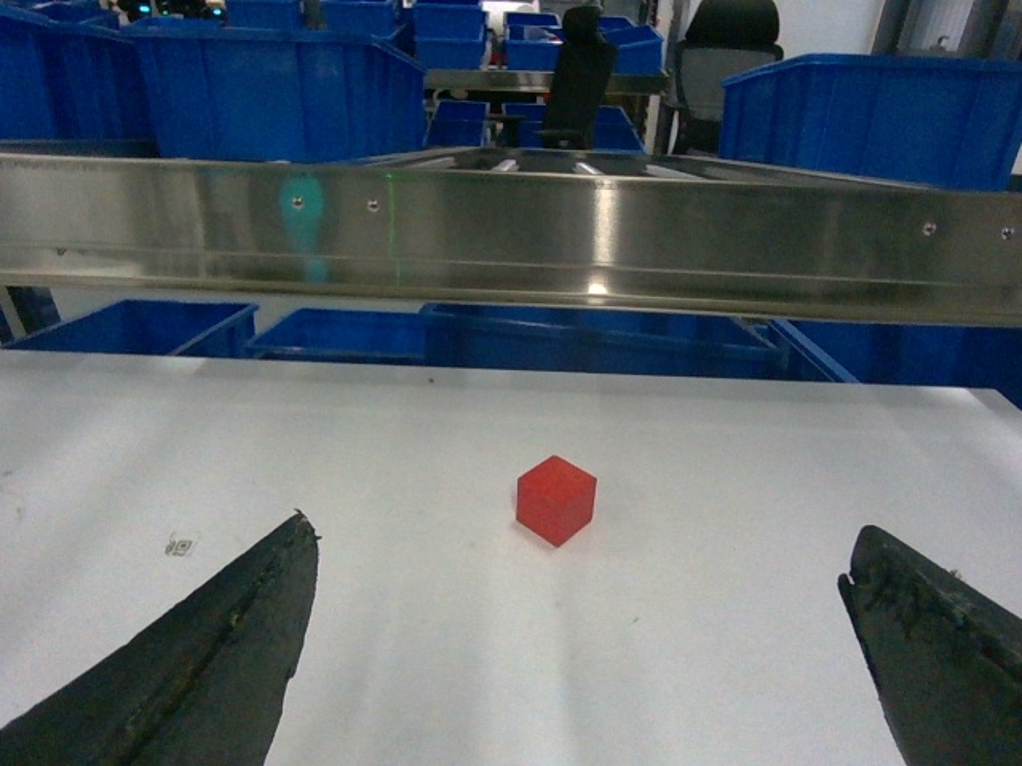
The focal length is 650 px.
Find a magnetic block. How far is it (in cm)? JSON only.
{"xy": [556, 498], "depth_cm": 38.1}
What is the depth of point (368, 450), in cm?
47.1
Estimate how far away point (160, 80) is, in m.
0.90
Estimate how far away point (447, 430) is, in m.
0.49
